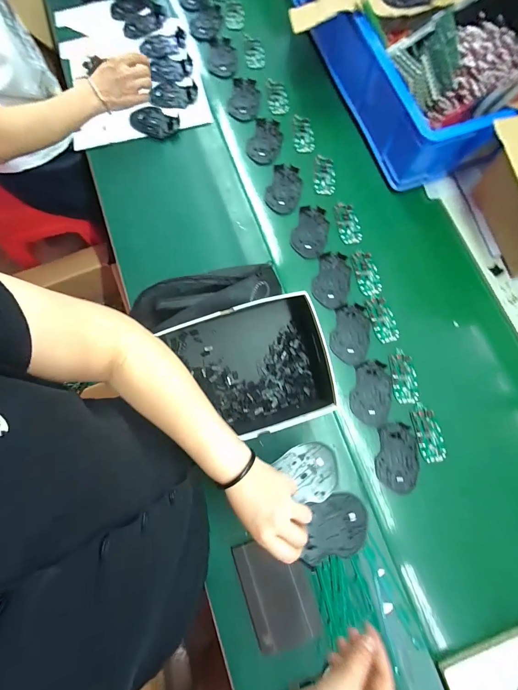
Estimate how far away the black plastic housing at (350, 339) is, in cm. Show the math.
Edge pixels: (359, 305), (344, 363)
Actual span ≈ 11.7 cm
Apparent span = √((359 - 344)² + (363 - 305)²) = 60 px
Focal length ≈ 300 px
Distance from the camera = focal length · actual span / apparent span = 300 · 11.7 / 60 = 58.5 cm
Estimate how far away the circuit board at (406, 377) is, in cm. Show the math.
Edge pixels: (398, 348), (406, 405)
Actual span ≈ 10.7 cm
Apparent span = √((406 - 398)² + (405 - 348)²) = 58 px
Distance from the camera = focal length · actual span / apparent span = 300 · 10.7 / 58 = 55.3 cm
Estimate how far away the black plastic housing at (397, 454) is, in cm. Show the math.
Edge pixels: (399, 422), (399, 494)
Actual span ≈ 12.6 cm
Apparent span = 494 - 422 = 72 px
Distance from the camera = focal length · actual span / apparent span = 300 · 12.6 / 72 = 52.5 cm
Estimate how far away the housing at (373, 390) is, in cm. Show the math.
Edge pixels: (379, 362), (365, 424)
Actual span ≈ 11.7 cm
Apparent span = √((379 - 365)² + (424 - 362)²) = 64 px
Distance from the camera = focal length · actual span / apparent span = 300 · 11.7 / 64 = 54.8 cm
